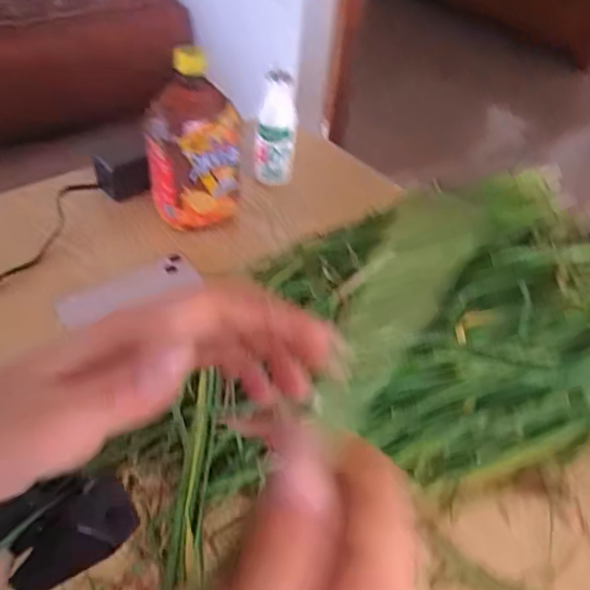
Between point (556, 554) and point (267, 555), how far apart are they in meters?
0.37

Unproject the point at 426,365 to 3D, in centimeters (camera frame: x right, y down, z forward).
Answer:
(10.6, 5.6, 44.9)

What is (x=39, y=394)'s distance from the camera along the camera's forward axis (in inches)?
7.41

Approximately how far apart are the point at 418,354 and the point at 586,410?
0.482 ft

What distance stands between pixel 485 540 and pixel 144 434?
0.29 meters

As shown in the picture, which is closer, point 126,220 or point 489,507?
point 489,507

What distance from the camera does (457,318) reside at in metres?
0.47

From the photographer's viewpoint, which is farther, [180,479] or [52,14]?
[52,14]

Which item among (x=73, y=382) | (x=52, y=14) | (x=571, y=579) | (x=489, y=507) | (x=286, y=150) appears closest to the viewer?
(x=73, y=382)

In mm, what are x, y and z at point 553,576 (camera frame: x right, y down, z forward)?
(191, 208, 413)

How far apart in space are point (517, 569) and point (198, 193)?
1.580ft

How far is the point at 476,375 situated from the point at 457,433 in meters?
0.05

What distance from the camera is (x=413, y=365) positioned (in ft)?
1.48

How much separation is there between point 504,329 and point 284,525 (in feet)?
1.21

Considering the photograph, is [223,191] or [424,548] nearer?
[424,548]

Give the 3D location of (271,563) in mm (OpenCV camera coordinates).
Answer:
(-6, 69, 144)

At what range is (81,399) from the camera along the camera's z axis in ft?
0.59

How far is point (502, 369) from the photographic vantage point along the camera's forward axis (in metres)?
0.45

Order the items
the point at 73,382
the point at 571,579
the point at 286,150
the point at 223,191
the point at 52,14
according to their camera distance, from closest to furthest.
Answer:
the point at 73,382 → the point at 571,579 → the point at 223,191 → the point at 286,150 → the point at 52,14

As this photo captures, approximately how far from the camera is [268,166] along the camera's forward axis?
0.76 meters

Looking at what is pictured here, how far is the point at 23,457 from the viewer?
0.611ft

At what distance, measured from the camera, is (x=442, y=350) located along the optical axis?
0.45 m

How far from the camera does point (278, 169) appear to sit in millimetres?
763
